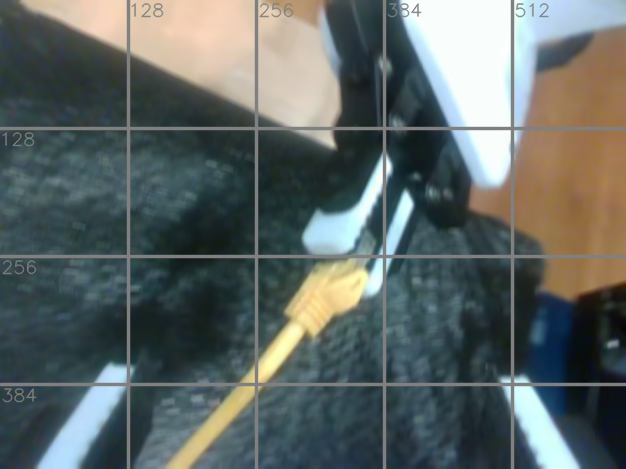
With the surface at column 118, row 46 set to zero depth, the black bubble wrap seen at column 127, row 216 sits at -0.142 m.
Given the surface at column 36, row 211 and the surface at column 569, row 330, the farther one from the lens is the surface at column 569, row 330.
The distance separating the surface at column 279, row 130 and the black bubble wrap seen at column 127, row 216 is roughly 0.149 m.
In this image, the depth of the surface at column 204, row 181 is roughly 0.478 m.
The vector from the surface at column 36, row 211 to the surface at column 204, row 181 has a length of 0.123 m.
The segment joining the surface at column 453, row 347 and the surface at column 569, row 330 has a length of 0.182 m.
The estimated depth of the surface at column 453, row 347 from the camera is 0.521 m.
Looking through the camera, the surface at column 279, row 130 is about 0.516 m away.
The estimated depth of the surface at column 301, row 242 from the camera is 0.495 m.
